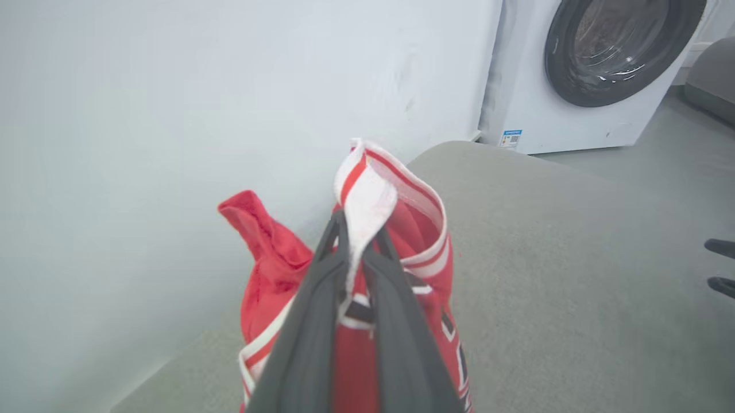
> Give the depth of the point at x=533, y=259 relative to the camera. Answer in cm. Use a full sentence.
The picture puts the point at x=533, y=259 at a depth of 35.6 cm.
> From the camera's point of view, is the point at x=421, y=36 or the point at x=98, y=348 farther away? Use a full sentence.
Of the point at x=98, y=348 and the point at x=421, y=36, the one with the larger depth is the point at x=421, y=36.
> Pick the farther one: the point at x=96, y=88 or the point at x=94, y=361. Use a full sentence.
Between the point at x=96, y=88 and the point at x=94, y=361, the one lying at greater depth is the point at x=94, y=361.
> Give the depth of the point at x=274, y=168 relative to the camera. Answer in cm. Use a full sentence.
Seen from the camera, the point at x=274, y=168 lies at a depth of 46.6 cm.
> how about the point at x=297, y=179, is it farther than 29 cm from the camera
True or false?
True
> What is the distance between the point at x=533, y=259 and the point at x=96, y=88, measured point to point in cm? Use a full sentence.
The 3D distance between the point at x=533, y=259 and the point at x=96, y=88 comes to 53.7 cm.
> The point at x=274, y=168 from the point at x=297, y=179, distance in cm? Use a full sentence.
From the point at x=274, y=168 to the point at x=297, y=179 it is 5.2 cm.
